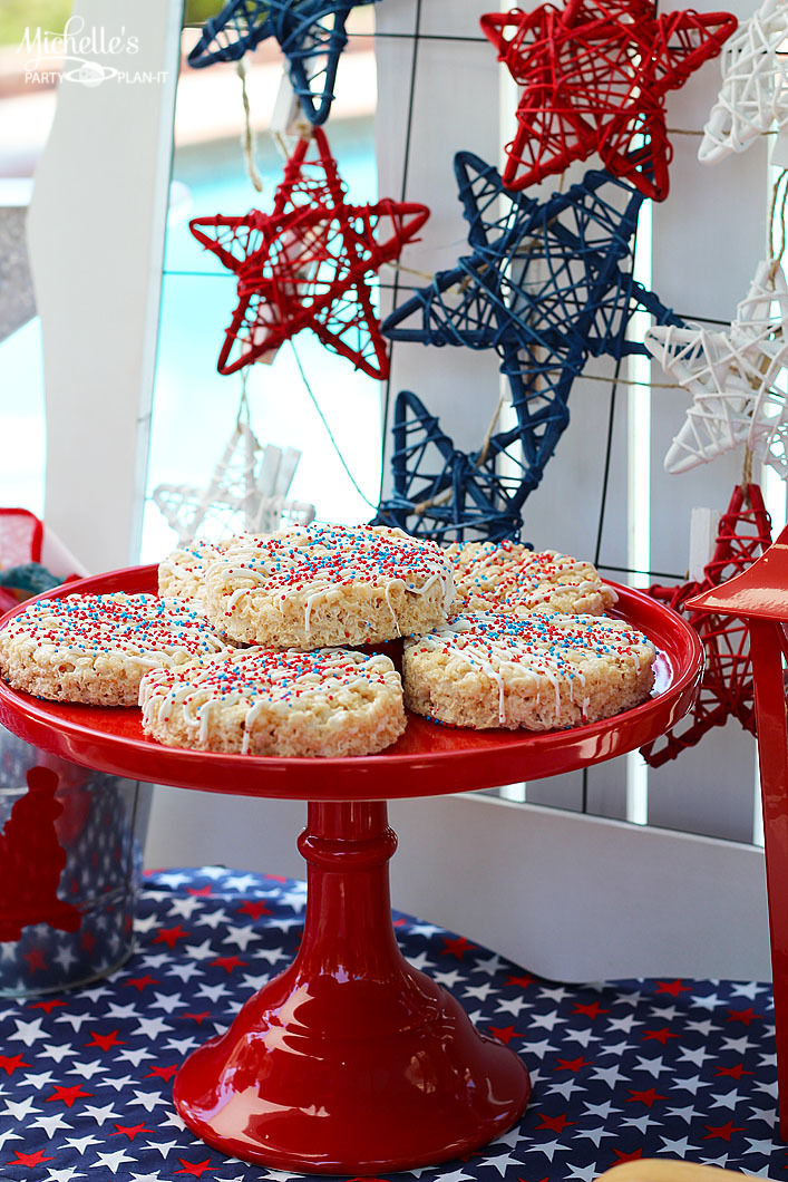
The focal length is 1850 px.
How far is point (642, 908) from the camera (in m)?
0.984
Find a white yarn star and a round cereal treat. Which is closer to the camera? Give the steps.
White yarn star: pixel (236, 493), depth ≈ 102.4 cm
Round cereal treat: pixel (276, 704), depth ≈ 72.0 cm
Comparison: 72.0 < 102.4
Closer to the camera: round cereal treat
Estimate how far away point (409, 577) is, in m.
0.777
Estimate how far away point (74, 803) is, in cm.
96.2
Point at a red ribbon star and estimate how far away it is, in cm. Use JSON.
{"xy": [718, 631], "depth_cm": 86.0}
